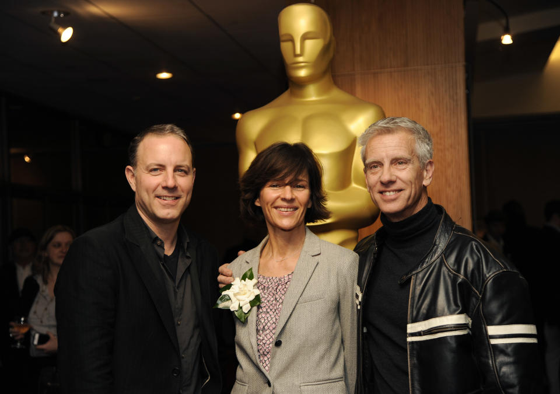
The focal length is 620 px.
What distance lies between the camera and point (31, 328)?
423 centimetres

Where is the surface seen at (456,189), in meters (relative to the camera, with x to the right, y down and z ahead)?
(1.13, -0.04, 3.98)

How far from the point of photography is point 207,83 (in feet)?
26.1

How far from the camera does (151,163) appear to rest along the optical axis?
240 centimetres

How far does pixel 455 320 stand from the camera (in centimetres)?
199

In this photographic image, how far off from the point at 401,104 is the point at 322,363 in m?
2.35

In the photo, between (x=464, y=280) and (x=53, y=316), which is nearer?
(x=464, y=280)

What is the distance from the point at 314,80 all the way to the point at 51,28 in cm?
252

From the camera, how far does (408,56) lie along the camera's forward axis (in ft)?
13.6

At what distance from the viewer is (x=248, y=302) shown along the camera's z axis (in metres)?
2.33

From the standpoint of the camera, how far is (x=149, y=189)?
2379mm

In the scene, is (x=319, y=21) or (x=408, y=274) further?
(x=319, y=21)

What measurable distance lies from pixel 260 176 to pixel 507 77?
313 inches

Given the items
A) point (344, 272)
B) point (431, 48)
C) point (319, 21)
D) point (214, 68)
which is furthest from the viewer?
point (214, 68)

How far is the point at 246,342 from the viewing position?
2.35 metres

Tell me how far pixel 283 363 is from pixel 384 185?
29.4 inches

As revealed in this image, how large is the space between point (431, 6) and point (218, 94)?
480 cm

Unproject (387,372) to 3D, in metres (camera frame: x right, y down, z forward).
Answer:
(0.37, 0.61, 2.16)

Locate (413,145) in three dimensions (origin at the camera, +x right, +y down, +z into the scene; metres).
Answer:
(0.48, -0.19, 2.23)

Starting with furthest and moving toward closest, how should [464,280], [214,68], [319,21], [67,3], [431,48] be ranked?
[214,68]
[67,3]
[431,48]
[319,21]
[464,280]

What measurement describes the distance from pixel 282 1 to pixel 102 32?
6.13 feet

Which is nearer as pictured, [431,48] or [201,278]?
[201,278]

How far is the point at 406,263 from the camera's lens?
2.18 metres
